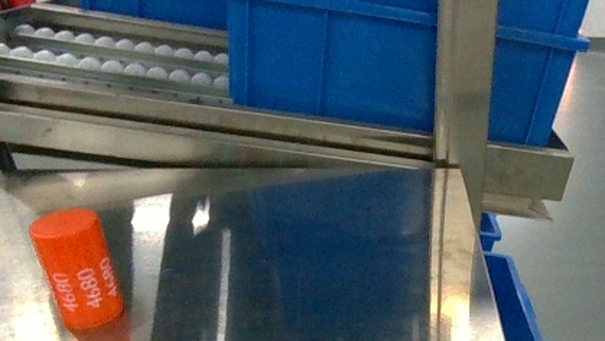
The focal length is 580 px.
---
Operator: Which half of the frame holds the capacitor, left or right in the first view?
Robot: left
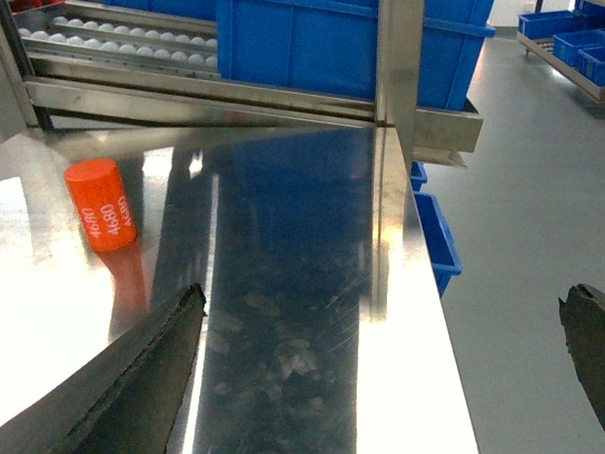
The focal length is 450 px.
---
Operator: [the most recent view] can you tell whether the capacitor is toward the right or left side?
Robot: left
